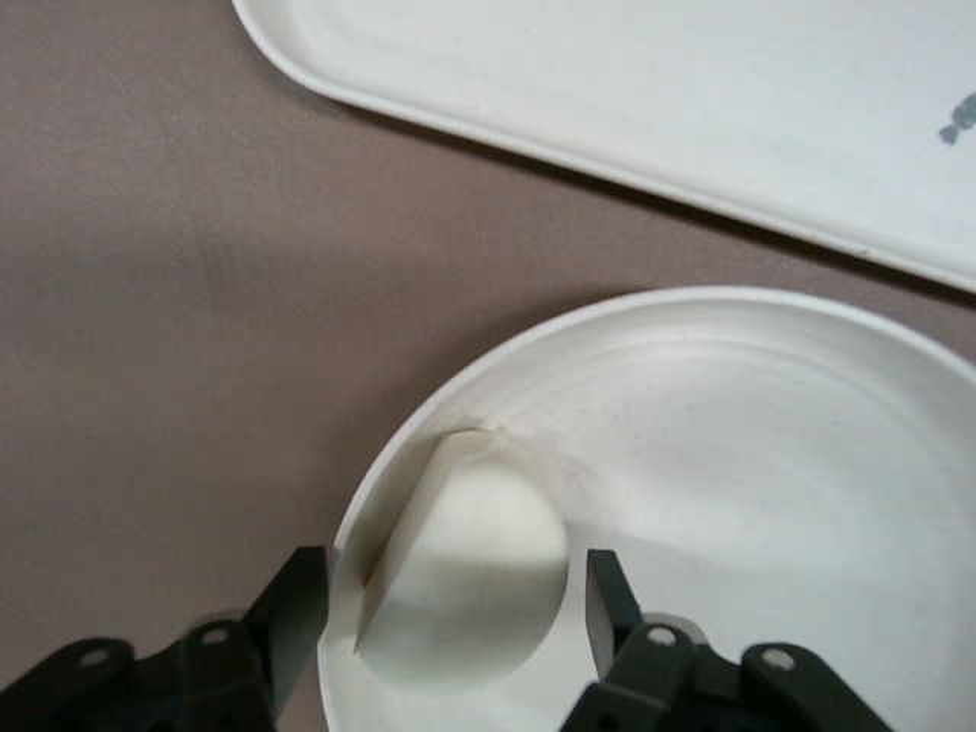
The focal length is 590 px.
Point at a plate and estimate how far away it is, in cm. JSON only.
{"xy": [761, 458], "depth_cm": 15.8}
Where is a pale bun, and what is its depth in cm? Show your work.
Location: (464, 574)
Endpoints: (409, 687), (531, 469)
Apparent size = √((531 − 409)² + (687 − 469)²) = 250 px
True size ≈ 6.0 cm
Depth = focal length × true size / apparent size = 590 × 6.0 / 250 = 14.2 cm
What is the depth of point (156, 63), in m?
0.152
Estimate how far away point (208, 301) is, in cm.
16.2
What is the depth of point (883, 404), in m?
0.151
